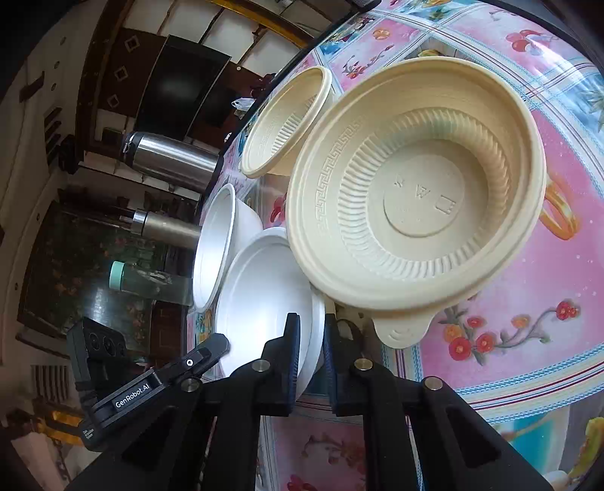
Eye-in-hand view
Estimate how far from the lens pixel <202, 167> is.
a. 54.6 cm b. 33.3 cm
a

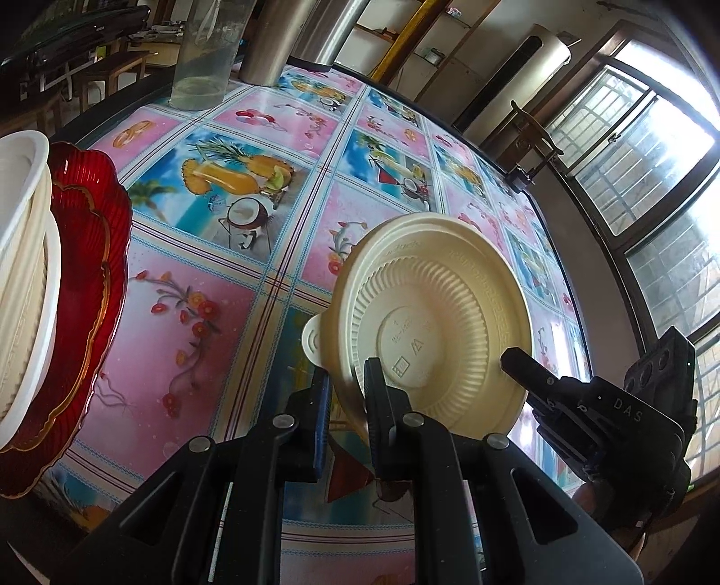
Estimate how far from the lens pixel <163, 235> is.
a. 14.8 cm b. 7.5 cm c. 3.8 cm d. 2.0 cm
a

